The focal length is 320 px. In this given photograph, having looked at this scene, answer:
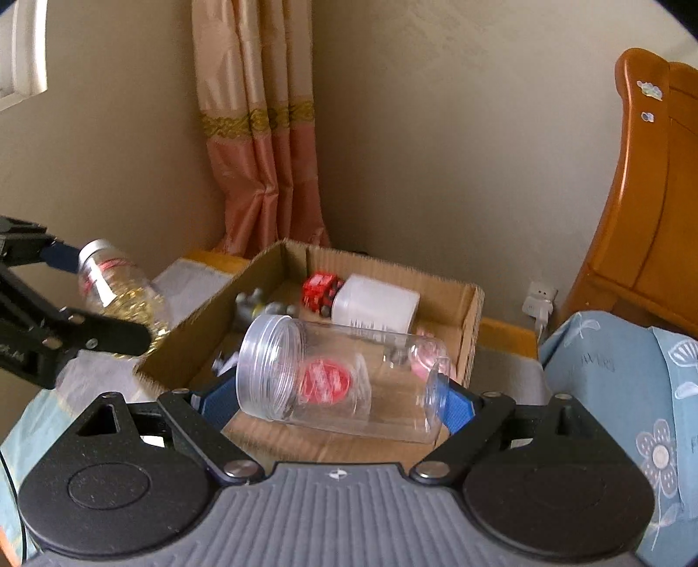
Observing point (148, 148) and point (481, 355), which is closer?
point (481, 355)

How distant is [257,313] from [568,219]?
0.775m

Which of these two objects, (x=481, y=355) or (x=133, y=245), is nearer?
(x=481, y=355)

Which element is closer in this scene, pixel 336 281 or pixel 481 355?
pixel 481 355

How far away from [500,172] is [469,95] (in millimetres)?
204

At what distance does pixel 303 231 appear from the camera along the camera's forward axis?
2.662 feet

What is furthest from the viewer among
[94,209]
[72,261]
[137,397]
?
[94,209]

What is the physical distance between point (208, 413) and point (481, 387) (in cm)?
29.8

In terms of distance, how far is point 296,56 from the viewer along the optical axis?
54.4 centimetres

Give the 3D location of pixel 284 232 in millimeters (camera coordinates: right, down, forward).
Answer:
(-125, -157, 751)

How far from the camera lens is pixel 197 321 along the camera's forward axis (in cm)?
29.8

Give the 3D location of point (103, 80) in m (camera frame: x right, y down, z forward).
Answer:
(-0.427, -0.397, 0.372)

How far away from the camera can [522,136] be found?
2.006ft

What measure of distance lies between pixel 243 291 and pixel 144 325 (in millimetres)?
217

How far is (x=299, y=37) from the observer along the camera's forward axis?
519 mm

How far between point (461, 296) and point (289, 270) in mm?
217

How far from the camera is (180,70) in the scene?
50.5cm

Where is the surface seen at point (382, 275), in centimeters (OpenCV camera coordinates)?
(5.1, -2.6, 37.3)

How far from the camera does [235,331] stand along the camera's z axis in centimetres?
34.8

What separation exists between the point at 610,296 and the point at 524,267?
29.5 cm

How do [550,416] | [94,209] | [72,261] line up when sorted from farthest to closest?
[94,209], [72,261], [550,416]

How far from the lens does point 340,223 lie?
1000 millimetres

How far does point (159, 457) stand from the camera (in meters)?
0.055
